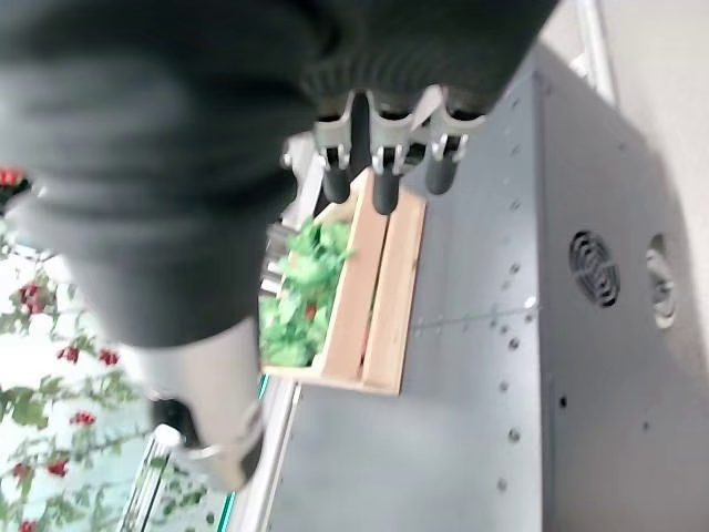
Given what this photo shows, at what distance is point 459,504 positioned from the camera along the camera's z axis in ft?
0.884

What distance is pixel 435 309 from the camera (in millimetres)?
362

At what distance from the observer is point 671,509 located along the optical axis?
0.981 ft

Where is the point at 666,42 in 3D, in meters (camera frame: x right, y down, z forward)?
(0.506, -0.370, 0.525)

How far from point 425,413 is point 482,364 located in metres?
0.076

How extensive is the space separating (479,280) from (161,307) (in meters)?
0.311

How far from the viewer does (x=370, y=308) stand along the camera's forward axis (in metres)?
0.373

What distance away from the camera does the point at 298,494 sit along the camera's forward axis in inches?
18.62

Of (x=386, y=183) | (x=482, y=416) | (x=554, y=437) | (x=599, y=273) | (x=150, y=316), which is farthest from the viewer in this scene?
(x=599, y=273)

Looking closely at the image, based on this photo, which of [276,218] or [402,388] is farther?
[402,388]

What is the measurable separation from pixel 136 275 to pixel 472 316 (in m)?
0.307

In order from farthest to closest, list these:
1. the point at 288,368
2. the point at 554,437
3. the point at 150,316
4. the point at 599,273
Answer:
the point at 288,368, the point at 599,273, the point at 554,437, the point at 150,316

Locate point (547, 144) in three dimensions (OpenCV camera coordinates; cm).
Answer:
(19.8, -13.0, 33.0)

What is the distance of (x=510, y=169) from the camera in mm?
337

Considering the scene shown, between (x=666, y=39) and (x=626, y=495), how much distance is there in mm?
663

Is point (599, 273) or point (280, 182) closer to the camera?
point (280, 182)

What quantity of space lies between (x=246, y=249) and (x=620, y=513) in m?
0.351

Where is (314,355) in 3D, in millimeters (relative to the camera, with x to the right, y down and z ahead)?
(-26, 80, 388)

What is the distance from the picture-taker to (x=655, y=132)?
1.687 feet

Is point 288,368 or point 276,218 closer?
point 276,218

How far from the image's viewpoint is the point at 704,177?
45.3 cm

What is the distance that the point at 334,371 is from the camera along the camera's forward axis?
13.42 inches
